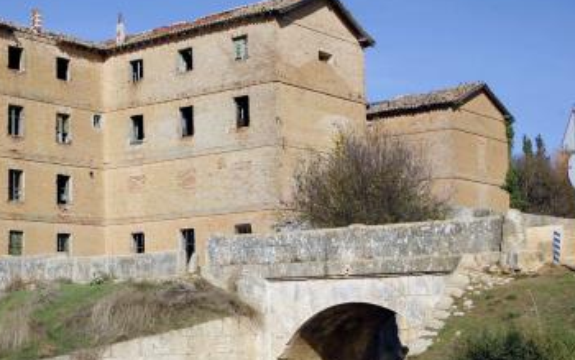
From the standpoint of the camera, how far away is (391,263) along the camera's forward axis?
28.3m

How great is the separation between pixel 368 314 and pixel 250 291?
3.96 meters

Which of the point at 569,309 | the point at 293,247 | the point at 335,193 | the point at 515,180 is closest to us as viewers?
the point at 569,309

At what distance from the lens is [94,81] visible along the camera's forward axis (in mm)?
51553

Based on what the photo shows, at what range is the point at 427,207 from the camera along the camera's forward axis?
41184mm

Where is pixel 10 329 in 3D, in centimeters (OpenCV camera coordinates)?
(-866, 467, 2908)

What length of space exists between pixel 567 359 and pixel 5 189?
1434 inches

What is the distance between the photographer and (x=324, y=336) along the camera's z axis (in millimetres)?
32651

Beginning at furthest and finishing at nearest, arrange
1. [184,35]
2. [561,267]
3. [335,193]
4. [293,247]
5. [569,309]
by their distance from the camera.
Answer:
[184,35]
[335,193]
[293,247]
[561,267]
[569,309]

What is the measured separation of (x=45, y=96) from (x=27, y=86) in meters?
1.22

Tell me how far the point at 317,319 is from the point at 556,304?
11.2 m

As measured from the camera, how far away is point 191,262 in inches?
1373

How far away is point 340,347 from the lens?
3416 cm

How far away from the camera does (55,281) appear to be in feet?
120

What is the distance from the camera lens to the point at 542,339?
1559 cm

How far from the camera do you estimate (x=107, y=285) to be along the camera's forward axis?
34.5 metres

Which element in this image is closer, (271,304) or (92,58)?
(271,304)

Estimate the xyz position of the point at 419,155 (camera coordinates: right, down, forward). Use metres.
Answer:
(6.57, -1.19, 49.71)

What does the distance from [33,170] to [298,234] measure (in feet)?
70.4

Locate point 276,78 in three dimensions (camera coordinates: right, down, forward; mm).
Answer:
(-559, -4770, 45882)

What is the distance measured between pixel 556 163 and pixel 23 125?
154 feet

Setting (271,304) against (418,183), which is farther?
(418,183)

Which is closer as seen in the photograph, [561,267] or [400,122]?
[561,267]
